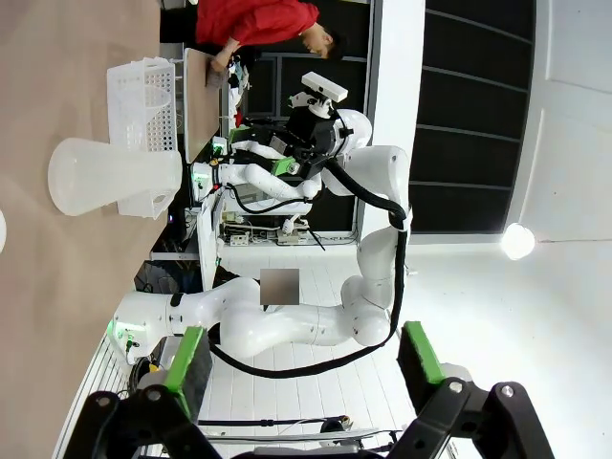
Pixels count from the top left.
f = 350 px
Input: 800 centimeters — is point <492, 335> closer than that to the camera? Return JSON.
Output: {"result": true}
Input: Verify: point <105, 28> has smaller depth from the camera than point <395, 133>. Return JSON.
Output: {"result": true}
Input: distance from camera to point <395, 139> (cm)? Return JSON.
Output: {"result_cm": 466}
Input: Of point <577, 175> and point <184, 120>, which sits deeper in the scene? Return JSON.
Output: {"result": "point <577, 175>"}
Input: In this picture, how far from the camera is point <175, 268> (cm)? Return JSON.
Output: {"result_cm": 242}
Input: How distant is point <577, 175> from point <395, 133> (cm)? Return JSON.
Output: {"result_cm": 268}
